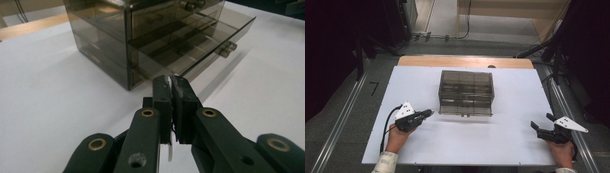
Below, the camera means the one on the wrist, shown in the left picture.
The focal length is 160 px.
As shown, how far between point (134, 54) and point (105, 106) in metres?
0.07

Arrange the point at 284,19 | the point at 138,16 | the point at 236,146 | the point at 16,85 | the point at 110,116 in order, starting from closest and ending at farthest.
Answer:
the point at 236,146 → the point at 138,16 → the point at 110,116 → the point at 16,85 → the point at 284,19

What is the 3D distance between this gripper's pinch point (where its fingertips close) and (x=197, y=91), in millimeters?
117

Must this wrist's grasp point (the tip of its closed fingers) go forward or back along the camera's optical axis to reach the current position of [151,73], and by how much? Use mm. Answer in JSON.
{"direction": "forward", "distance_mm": 53}

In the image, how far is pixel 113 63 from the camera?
0.20 meters

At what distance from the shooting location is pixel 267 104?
20.7 cm

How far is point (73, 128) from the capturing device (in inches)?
6.50

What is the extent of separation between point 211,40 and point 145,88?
0.519ft

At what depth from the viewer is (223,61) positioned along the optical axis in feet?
0.90

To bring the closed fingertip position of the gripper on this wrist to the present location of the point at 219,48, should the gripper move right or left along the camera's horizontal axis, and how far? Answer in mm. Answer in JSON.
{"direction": "right", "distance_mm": 71}

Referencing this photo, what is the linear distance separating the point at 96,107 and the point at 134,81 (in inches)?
2.16

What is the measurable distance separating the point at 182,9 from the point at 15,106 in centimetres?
23.2

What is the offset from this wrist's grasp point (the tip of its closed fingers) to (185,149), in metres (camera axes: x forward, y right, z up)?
(0.045, 0.023, -0.061)

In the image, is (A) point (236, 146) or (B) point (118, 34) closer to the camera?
(A) point (236, 146)

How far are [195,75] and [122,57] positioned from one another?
84 millimetres

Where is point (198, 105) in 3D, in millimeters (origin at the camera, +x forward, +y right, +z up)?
(78, 23, -10)

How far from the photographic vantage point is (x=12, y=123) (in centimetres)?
16.4

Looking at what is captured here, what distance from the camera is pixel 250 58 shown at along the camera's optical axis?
28.7 cm

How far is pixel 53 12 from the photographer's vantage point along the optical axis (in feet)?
4.01

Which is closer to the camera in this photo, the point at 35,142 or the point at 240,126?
the point at 35,142

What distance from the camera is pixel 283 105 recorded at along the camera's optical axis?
20.8cm

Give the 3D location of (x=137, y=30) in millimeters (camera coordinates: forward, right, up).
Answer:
(158, -16, 57)

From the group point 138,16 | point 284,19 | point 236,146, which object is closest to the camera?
point 236,146

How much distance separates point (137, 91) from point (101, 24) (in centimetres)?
9.1

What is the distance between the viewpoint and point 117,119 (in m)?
0.18

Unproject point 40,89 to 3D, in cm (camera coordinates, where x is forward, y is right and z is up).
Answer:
(19.9, -14.5, -0.4)

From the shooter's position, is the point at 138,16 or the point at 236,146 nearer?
the point at 236,146
